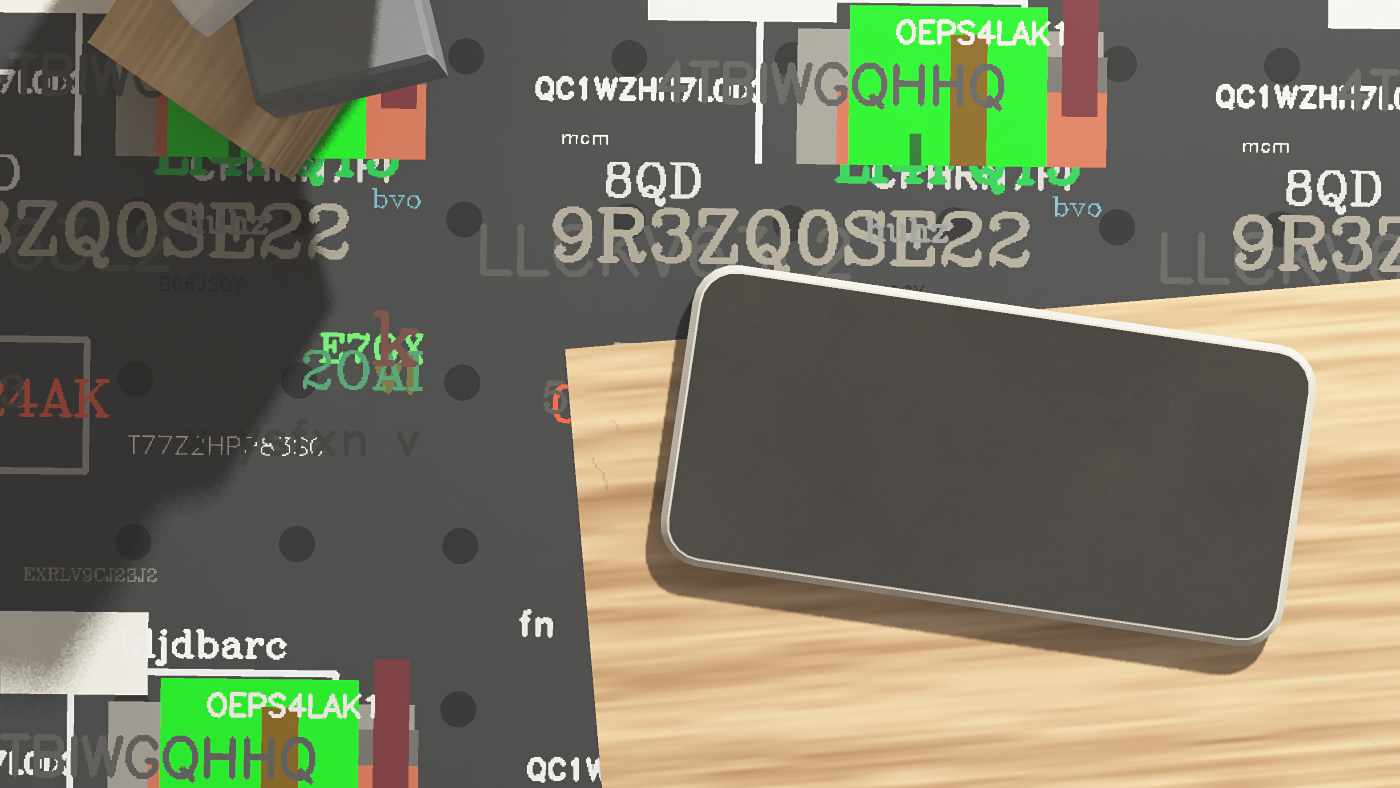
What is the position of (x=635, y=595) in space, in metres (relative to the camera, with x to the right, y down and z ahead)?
(-0.015, 0.047, 0.849)

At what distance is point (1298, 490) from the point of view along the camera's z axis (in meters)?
0.84

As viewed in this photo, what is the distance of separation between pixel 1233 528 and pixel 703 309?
0.13m

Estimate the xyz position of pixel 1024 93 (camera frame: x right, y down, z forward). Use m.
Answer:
(0.077, -0.071, 0.850)

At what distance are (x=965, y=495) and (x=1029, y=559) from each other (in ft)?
0.07

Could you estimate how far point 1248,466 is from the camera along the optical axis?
0.84 m

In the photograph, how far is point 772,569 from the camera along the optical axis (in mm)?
841

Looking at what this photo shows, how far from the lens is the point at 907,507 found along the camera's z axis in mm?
841

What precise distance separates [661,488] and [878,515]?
5.2 centimetres

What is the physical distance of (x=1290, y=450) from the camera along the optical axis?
2.760ft

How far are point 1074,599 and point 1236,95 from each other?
0.12 m

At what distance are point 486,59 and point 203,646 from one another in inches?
6.04

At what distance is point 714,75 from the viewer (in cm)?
85.0

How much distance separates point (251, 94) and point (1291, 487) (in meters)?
0.26

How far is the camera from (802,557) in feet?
2.76

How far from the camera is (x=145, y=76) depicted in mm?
803

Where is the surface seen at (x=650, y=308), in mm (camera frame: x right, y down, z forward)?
(-12, -20, 850)

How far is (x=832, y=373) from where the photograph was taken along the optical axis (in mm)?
841
